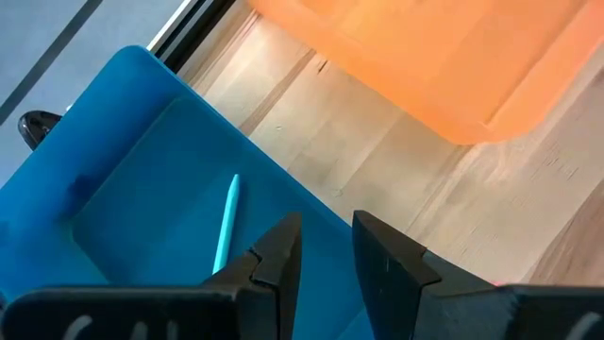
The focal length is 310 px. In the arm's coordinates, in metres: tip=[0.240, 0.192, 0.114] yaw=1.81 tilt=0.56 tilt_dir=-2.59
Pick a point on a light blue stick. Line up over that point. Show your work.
Light blue stick: pixel (225, 227)
Going straight down, the gripper lands at: (349, 227)
Offset right in the picture ≈ -0.098 m
Offset up in the picture ≈ 0.001 m
Picture right, in the arm's axes = (cos(yaw), sin(yaw)) = (cos(1.81), sin(1.81)) = (-0.237, 0.972)
Picture up, in the arm's axes = (-sin(yaw), cos(yaw)) = (-0.972, -0.237)
Move = offset right × picture right + offset up × picture up = -0.098 × (-0.237, 0.972) + 0.001 × (-0.972, -0.237) = (0.022, -0.095) m
Target = tip + move = (0.240, 0.192) + (0.022, -0.095) = (0.262, 0.097) m
Length of the move = √(0.022² + (-0.095)²) = 0.098 m
Already lined up (within 0.02 m)? 0.098 ≥ 0.02, so no
